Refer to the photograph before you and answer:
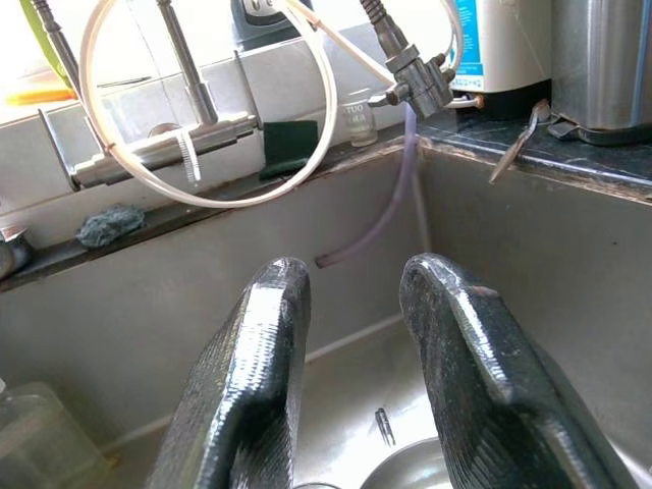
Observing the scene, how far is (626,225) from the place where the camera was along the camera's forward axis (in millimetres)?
249

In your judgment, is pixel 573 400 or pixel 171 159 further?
pixel 171 159

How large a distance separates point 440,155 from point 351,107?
11.6 centimetres

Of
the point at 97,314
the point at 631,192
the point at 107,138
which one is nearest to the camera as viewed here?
the point at 631,192

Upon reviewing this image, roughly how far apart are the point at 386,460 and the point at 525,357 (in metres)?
0.323

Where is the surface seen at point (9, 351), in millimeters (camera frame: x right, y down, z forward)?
(-320, 107, 401)

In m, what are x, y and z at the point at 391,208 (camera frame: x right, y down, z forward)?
(0.073, -0.043, 0.480)

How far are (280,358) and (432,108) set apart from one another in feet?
0.965

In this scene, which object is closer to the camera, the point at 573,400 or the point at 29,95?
the point at 573,400

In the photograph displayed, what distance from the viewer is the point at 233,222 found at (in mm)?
430

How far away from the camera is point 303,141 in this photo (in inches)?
18.45

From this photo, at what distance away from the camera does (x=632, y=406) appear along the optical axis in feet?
0.978

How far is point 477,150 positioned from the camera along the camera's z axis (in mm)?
362

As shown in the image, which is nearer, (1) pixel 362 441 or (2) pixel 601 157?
(2) pixel 601 157

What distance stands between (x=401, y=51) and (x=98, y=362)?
42.6 centimetres

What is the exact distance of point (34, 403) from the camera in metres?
0.384

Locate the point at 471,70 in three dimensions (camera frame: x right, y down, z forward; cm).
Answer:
(14.6, -18.0, 41.8)

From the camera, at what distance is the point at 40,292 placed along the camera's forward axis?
1.289 ft

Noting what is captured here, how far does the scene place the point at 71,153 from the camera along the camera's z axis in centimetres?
40.6

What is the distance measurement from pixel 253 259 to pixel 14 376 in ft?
0.875

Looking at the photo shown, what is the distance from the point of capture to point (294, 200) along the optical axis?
0.442 meters

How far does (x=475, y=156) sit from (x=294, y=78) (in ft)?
0.729

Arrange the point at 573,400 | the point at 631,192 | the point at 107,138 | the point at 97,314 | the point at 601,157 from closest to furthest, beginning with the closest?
the point at 573,400 → the point at 631,192 → the point at 601,157 → the point at 107,138 → the point at 97,314
